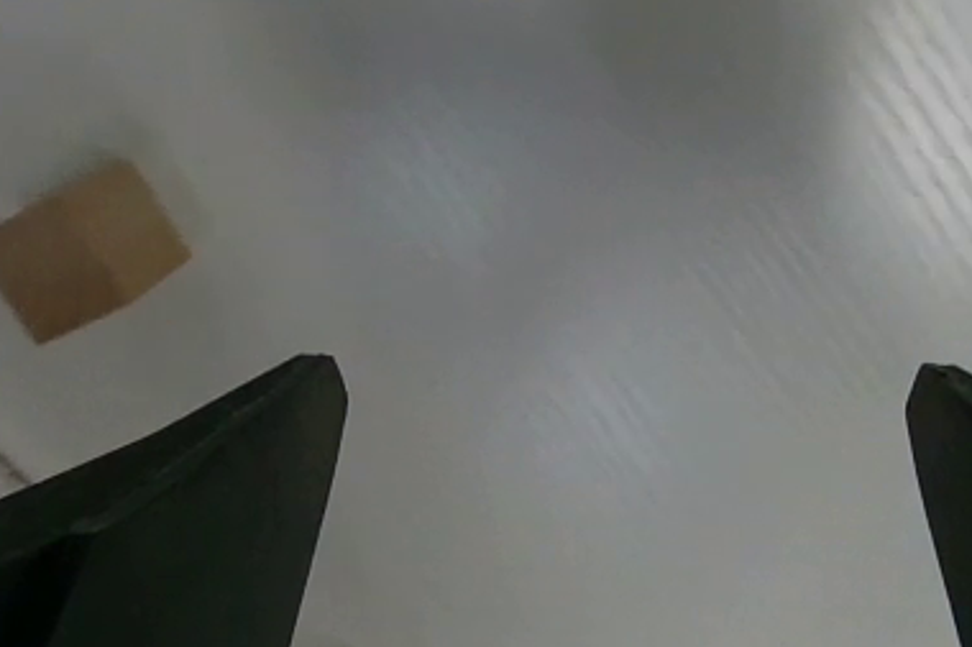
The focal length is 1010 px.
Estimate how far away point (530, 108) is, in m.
0.239
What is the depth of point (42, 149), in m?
0.253
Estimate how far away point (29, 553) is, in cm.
7.8
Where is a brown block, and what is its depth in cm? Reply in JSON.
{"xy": [90, 249], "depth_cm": 23.0}
